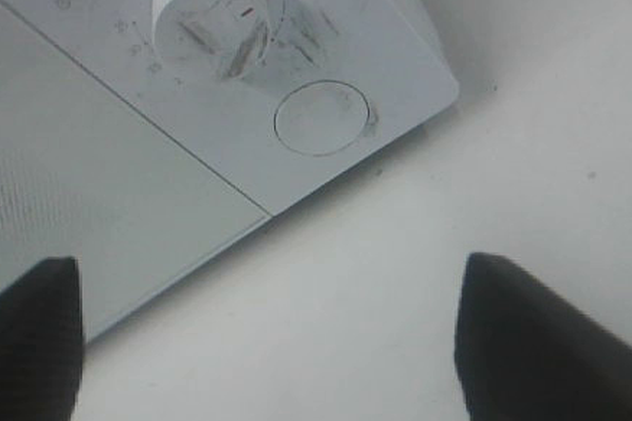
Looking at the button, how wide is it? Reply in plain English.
I'd say 0.035 meters.
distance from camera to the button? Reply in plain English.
I'd estimate 0.265 meters.
